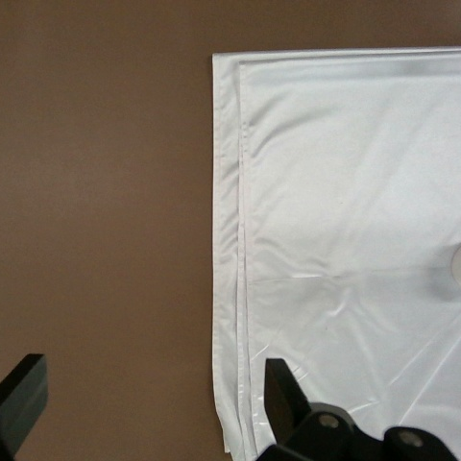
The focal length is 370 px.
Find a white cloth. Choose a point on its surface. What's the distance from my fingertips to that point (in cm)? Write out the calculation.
Where the fingertips would meet: at (156, 375), depth ≈ 16.4 cm
White cloth: at (348, 184), depth ≈ 60.9 cm
Forward = object depth − fingertip depth = 60.9 − 16.4 = 44.5 cm
Right of the fingertips ≈ 28.7 cm
Down from the fingertips ≈ -14.4 cm
Total distance = √(forward² + right² + down²) = √(44.5² + 28.7² + (-14.4)²) = 54.9 cm
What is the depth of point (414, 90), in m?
0.593
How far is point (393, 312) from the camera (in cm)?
62.7
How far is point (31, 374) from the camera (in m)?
0.135
